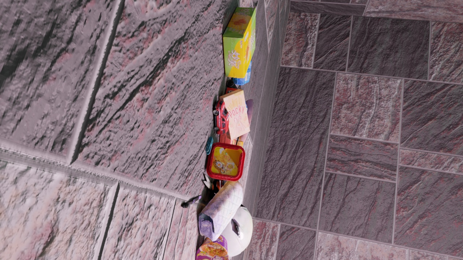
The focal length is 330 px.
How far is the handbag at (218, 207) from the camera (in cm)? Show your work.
Edges: (238, 182), (201, 235)
Real span across the view ≈ 21.7 cm
Span in the image = √((238 - 201)² + (235 - 182)²) = 65 px
Depth = focal length · real span / span in the image = 330 · 21.7 / 65 = 110.2 cm
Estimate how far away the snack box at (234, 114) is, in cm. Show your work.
Edges: (230, 92), (242, 135)
Real span across the view ≈ 15.1 cm
Span in the image = √((242 - 230)² + (135 - 92)²) = 45 px
Depth = focal length · real span / span in the image = 330 · 15.1 / 45 = 110.7 cm
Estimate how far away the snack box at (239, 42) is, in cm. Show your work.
Edges: (239, 7), (238, 78)
Real span across the view ≈ 24.1 cm
Span in the image = √((239 - 238)² + (78 - 7)²) = 71 px
Depth = focal length · real span / span in the image = 330 · 24.1 / 71 = 112.0 cm
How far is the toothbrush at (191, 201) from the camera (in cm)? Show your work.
Edges: (181, 206), (201, 195)
Real span across the view ≈ 6.5 cm
Span in the image = √((201 - 181)² + (206 - 195)²) = 23 px
Depth = focal length · real span / span in the image = 330 · 6.5 / 23 = 93.3 cm
